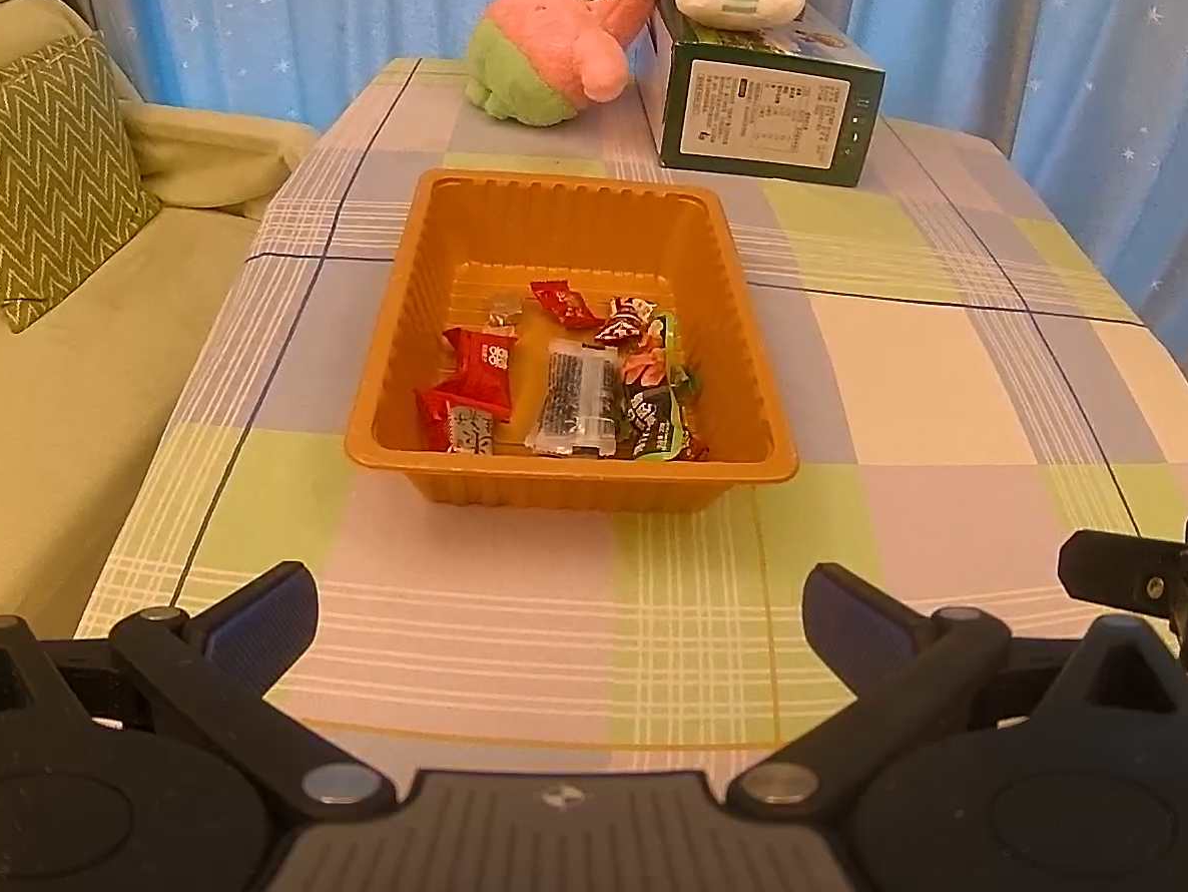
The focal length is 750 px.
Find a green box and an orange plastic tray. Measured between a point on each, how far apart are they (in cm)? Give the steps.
Green box: at (783, 99), depth ~ 62.9 cm
Orange plastic tray: at (478, 235), depth ~ 53.5 cm
Difference in the image plane ~ 30.5 cm
Depth difference = 62.9 - 53.5 = 9.4 cm
Total distance = sqrt(difference in the image plane**2 + depth difference**2) = sqrt(30.5**2 + 9.4**2) = 31.9 cm
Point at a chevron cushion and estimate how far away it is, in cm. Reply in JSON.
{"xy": [21, 162], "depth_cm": 88.6}
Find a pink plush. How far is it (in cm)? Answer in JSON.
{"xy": [572, 31], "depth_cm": 65.8}
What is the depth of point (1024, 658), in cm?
7.9
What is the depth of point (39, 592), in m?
0.69
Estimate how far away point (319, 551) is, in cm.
36.6
